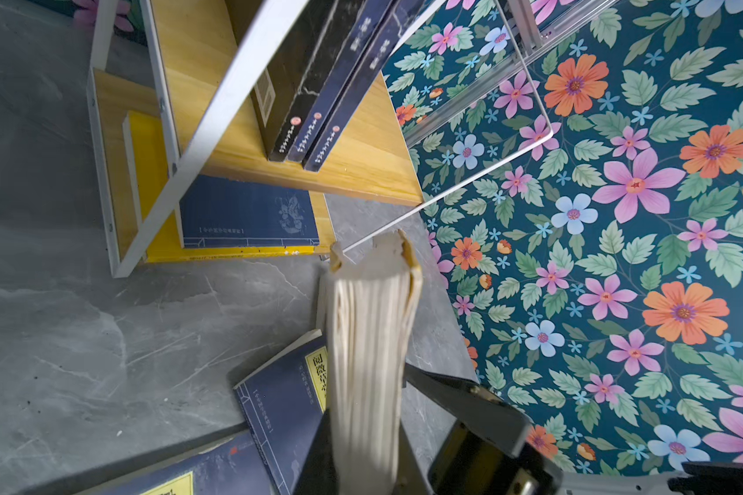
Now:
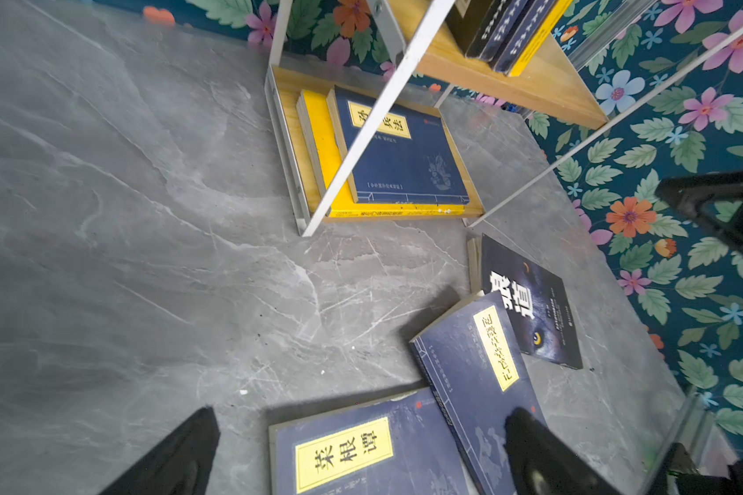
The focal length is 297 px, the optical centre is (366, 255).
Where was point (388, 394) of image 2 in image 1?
[199, 444]
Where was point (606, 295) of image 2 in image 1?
[440, 318]
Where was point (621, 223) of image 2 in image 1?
[460, 257]
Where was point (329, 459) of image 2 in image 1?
out of view
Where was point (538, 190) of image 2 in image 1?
[400, 224]
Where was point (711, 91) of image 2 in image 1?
[521, 169]
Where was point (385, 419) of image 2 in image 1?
[189, 474]
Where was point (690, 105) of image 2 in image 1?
[508, 176]
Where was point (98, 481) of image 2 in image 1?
out of view
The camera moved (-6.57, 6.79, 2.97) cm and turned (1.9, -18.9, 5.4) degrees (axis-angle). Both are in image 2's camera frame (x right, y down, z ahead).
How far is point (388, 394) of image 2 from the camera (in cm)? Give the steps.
Match in image 1: (199, 444)
Lens distortion: small, but non-square pixels can throw off triangulation
Depth by eye ≈ 29.8 cm
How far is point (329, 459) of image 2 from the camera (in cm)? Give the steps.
Match in image 1: out of view, so can't triangulate
Depth by eye ≈ 23.3 cm
